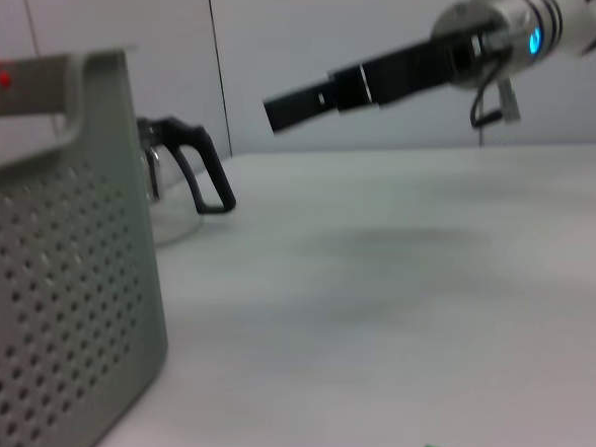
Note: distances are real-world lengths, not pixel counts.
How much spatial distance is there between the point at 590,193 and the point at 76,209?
51.6cm

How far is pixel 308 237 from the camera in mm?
577

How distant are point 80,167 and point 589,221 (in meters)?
0.438

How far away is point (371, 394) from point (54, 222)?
0.184m

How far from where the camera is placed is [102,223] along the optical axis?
0.304 metres

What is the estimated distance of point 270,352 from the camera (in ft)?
1.265

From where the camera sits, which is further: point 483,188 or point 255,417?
point 483,188

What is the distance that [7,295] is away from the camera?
0.247m

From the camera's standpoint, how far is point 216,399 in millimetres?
343

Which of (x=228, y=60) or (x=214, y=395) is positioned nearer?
(x=214, y=395)

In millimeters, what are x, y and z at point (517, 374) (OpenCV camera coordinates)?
(118, 81, 338)

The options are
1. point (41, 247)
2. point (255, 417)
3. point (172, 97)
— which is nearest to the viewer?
point (41, 247)

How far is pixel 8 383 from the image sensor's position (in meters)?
0.249

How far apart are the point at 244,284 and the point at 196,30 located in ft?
1.750

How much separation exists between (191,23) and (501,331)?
672 mm

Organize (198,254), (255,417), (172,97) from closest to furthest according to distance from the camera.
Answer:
(255,417), (198,254), (172,97)

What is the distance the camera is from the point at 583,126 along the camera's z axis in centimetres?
81.7

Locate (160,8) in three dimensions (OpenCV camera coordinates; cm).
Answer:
(-17.9, -28.1, 80.6)

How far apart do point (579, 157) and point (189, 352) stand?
1.839ft

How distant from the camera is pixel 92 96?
0.945 feet

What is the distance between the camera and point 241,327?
0.420 m

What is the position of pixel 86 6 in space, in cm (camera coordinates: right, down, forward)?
(-22.9, -23.5, 66.7)

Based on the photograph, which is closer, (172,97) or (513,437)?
(513,437)
